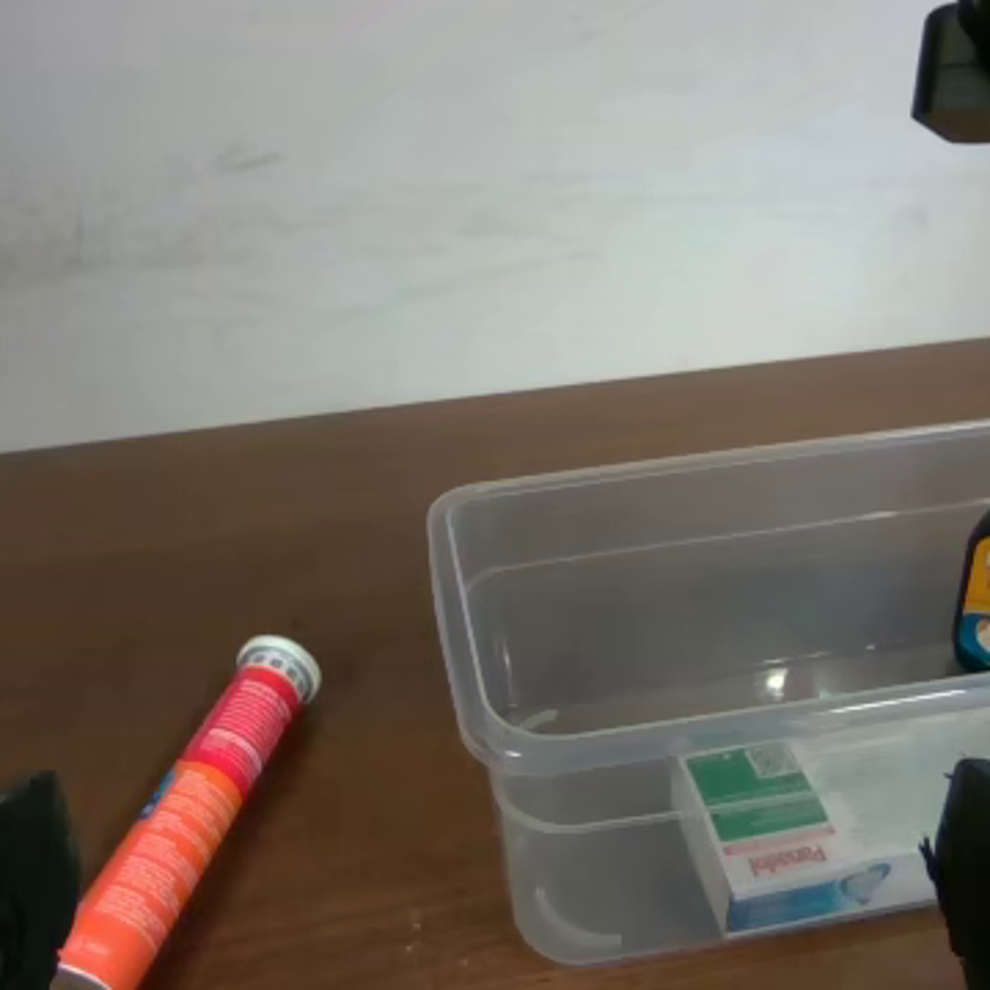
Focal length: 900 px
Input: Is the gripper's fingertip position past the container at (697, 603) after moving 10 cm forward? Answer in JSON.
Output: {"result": false}
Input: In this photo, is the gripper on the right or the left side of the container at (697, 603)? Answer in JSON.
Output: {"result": "left"}
